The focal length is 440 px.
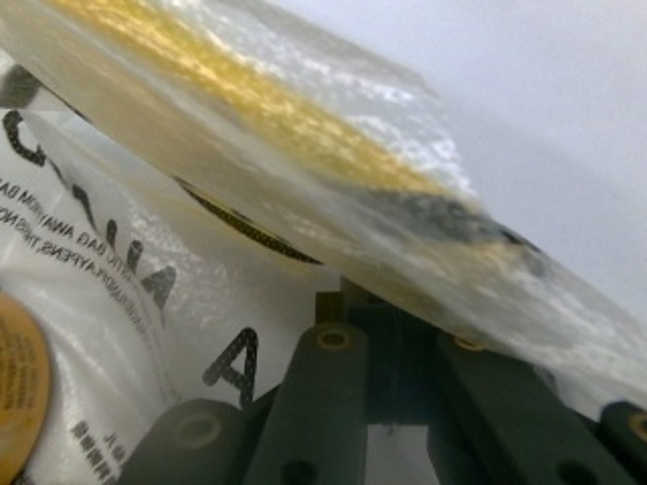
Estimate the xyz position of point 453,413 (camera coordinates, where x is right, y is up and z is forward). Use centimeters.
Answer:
(2.0, -2.6, 6.5)

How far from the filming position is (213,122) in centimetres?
9.8

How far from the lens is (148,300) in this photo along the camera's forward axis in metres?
0.094

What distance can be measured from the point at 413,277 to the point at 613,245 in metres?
0.061

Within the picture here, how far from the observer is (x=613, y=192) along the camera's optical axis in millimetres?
114

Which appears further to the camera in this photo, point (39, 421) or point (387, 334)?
point (39, 421)

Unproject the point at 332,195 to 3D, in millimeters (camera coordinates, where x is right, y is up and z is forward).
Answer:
(2, 10, 96)

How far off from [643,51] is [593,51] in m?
0.014

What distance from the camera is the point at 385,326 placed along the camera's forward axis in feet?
0.266

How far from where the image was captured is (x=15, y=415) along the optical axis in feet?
0.326

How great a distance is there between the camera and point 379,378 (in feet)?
0.263

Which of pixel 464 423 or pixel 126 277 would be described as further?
pixel 126 277

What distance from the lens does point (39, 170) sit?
101mm

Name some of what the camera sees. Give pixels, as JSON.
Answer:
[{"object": "film", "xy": [91, 251]}]

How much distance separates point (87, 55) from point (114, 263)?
0.151 ft

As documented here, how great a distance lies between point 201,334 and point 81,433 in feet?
0.146

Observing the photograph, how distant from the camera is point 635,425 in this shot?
5.4 centimetres

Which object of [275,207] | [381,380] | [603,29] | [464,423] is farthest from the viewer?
[603,29]
